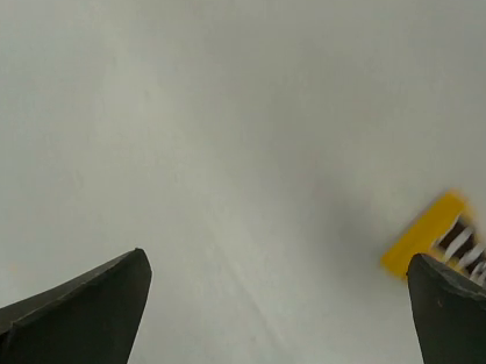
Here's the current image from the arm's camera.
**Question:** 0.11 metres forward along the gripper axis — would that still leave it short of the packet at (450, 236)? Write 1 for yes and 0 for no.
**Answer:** 0

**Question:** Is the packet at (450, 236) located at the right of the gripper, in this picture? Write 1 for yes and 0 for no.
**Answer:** 1

